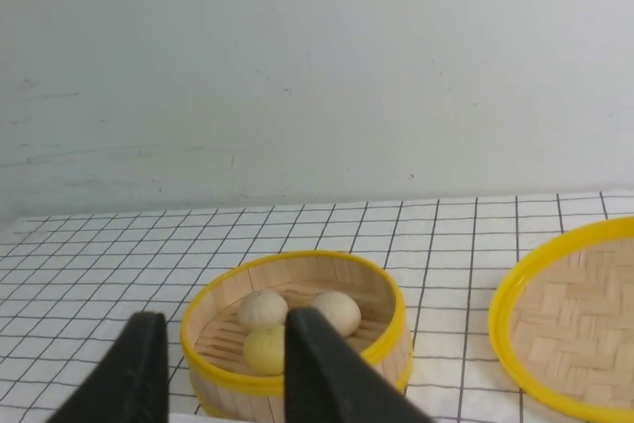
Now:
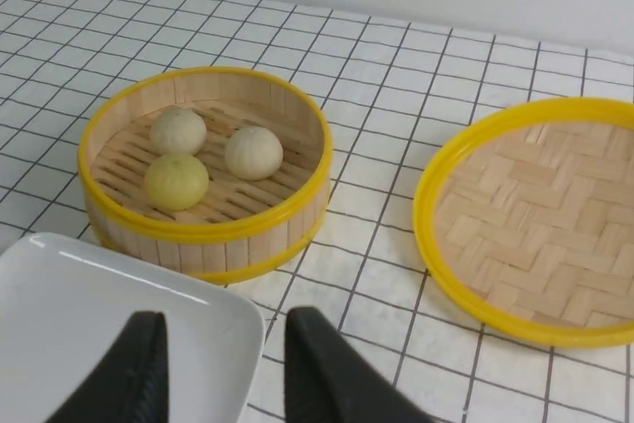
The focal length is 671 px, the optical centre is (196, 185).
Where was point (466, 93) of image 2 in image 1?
[506, 243]
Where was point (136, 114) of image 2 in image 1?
[221, 306]
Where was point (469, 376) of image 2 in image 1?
out of view
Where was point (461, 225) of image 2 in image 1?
[538, 345]
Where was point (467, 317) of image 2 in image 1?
[571, 420]
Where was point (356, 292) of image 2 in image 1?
[462, 418]
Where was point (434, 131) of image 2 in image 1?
[489, 278]
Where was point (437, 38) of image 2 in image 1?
[467, 207]
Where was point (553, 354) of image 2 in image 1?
out of view
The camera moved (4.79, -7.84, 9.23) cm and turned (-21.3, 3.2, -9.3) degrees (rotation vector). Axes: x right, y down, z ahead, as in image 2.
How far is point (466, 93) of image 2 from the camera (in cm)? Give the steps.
Same point in image 1: (506, 243)
Lens distortion: small
With the camera's turn undone = (506, 243) rotated by (21.3, -3.2, 9.3) degrees = (475, 39)
Shift in y = 39 - 93 = -54 px
Pixels from centre = 39 - 185 = -146 px
Depth = (focal length * move down - pixels from centre * move ahead) / shift = (671 * (-7.84) - (-146) * 9.23) / (-54) = (-5260.64 - (-1347.58)) / (-54) = -3913.06 / (-54) = 72.5 cm
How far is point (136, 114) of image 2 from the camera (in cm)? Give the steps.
Same point in image 1: (221, 306)
Lens distortion: small
With the camera's turn undone = (221, 306) rotated by (21.3, -3.2, 9.3) degrees = (184, 54)
Shift in y = 54 - 114 = -60 px
Pixels from centre = 54 - 185 = -131 px
Depth = (focal length * move down - pixels from centre * move ahead) / shift = (671 * (-7.84) - (-131) * 9.23) / (-60) = (-5260.64 - (-1209.13)) / (-60) = -4051.51 / (-60) = 67.5 cm
